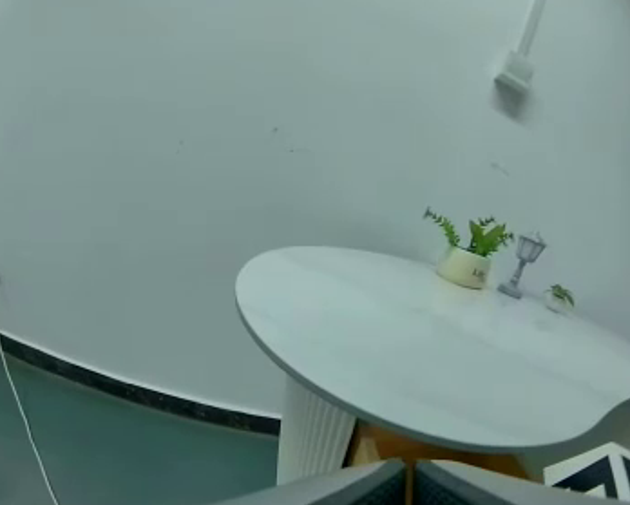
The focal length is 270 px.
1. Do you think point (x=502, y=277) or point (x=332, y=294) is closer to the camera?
point (x=332, y=294)
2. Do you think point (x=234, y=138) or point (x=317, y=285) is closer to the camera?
point (x=317, y=285)
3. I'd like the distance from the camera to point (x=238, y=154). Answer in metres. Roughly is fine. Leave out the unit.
0.74
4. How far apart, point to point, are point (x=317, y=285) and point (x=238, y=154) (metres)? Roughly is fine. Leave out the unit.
0.52
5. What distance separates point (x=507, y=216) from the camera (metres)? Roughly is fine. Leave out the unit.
0.66
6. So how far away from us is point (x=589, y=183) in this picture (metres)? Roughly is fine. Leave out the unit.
0.59
